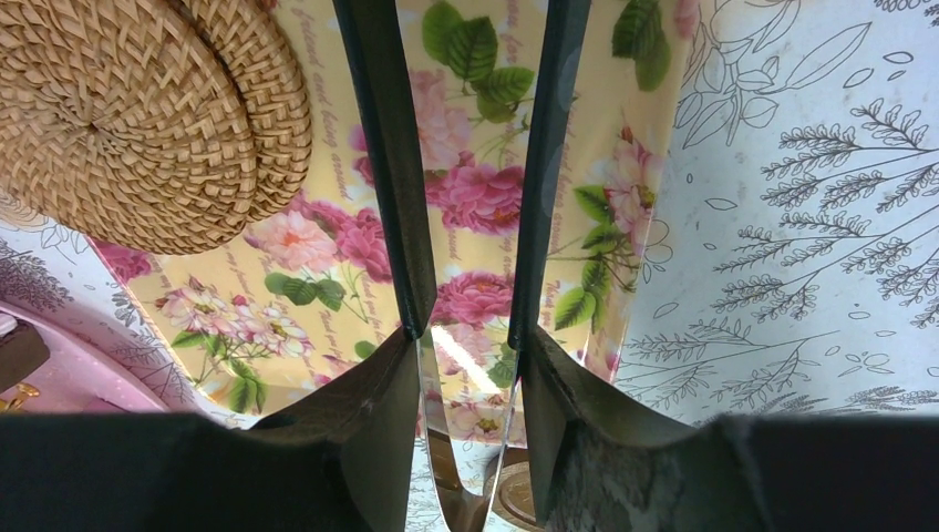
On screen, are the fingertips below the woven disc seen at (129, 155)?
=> Yes
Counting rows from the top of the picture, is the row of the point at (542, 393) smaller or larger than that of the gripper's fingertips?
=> Larger
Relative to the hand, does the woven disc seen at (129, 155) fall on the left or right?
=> Left
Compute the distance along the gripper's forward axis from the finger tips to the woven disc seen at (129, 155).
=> Around 4.7 cm
